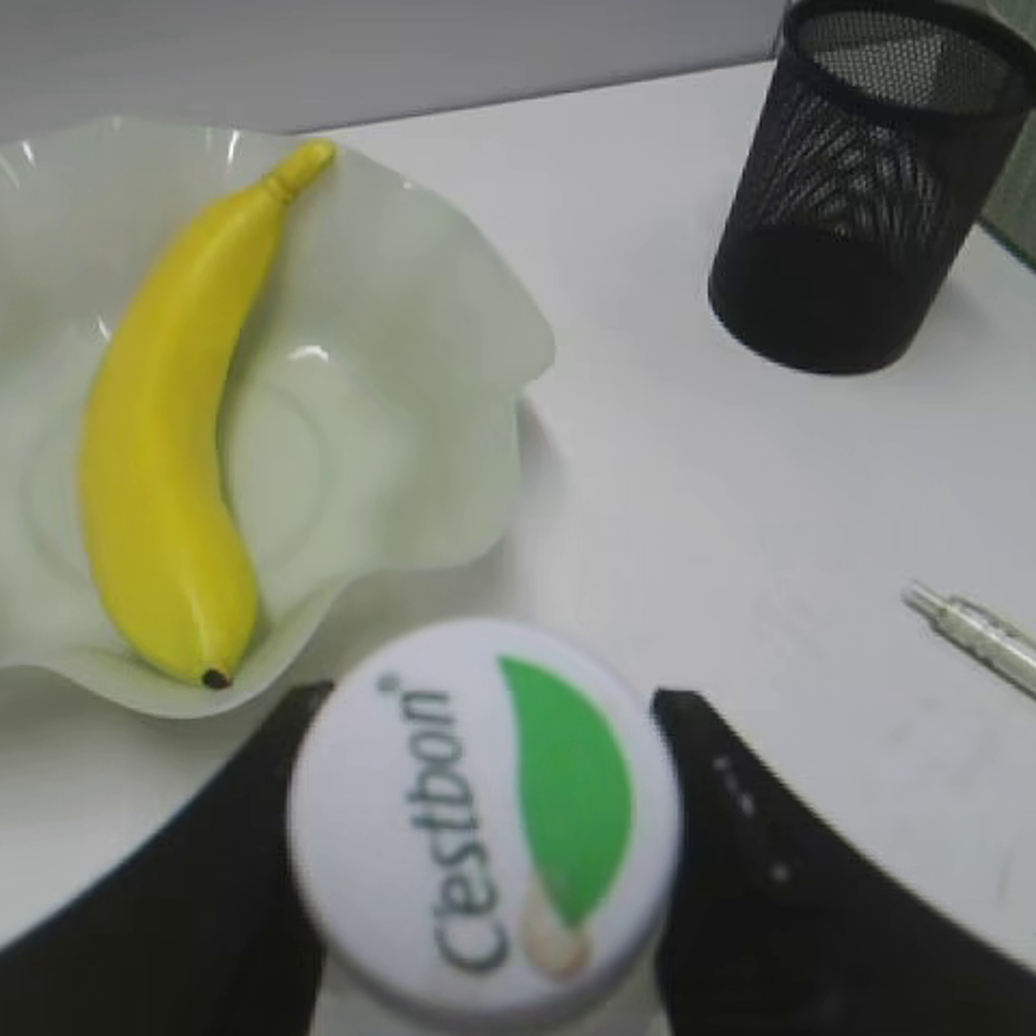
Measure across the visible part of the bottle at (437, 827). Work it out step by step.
Real span ~ 3.2 cm
Opposite edges: (288, 827), (678, 827)
Apparent span = 678 - 288 = 390 px
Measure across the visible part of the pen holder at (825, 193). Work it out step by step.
Real span ~ 7.3 cm
Opposite edges: (751, 151), (975, 216)
Apparent span = sqrt((975 - 751)**2 + (216 - 151)**2) = 233 px
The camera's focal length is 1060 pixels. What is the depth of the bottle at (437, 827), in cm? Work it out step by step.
Depth = focal length * real span / apparent span = 1060 * 3.2 / 390 = 8.7 cm
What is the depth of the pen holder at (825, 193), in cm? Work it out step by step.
Depth = focal length * real span / apparent span = 1060 * 7.3 / 233 = 33.2 cm
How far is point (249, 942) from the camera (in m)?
0.076
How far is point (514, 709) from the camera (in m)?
0.088
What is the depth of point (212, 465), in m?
0.281
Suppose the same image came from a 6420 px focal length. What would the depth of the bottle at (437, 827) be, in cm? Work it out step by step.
Depth = focal length * real span / apparent span = 6420 * 3.2 / 390 = 52.7 cm
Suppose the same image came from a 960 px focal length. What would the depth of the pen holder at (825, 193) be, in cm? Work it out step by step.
Depth = focal length * real span / apparent span = 960 * 7.3 / 233 = 30.1 cm
